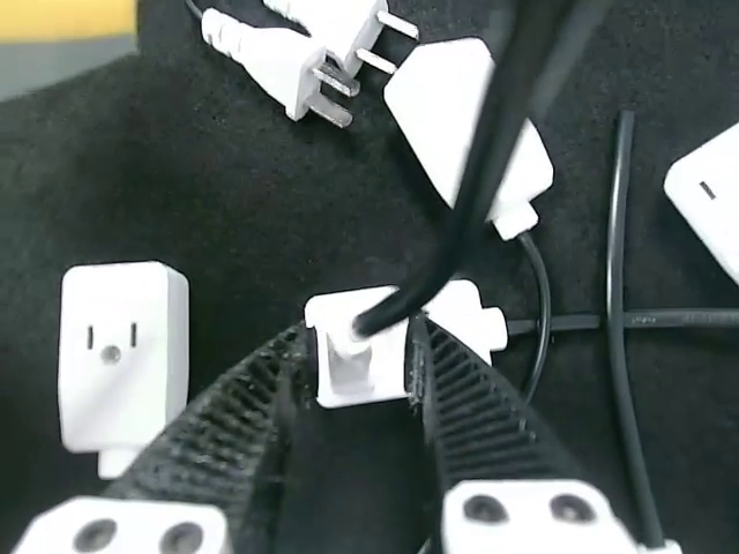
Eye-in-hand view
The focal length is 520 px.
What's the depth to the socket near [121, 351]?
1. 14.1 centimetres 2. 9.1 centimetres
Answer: 1.
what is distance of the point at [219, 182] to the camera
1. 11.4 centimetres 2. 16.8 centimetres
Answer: 2.
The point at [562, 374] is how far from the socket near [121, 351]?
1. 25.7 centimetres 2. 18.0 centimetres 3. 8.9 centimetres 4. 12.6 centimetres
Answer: 4.
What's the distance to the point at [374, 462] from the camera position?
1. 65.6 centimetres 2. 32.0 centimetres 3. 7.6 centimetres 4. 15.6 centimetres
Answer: 4.
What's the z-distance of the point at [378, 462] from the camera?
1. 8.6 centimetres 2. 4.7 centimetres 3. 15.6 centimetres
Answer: 3.
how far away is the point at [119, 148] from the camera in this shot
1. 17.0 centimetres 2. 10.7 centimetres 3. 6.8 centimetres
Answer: 1.
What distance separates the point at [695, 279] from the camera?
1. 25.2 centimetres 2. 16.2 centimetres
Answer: 2.
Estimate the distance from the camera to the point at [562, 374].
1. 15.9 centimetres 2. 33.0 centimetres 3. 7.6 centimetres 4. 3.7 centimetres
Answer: 1.
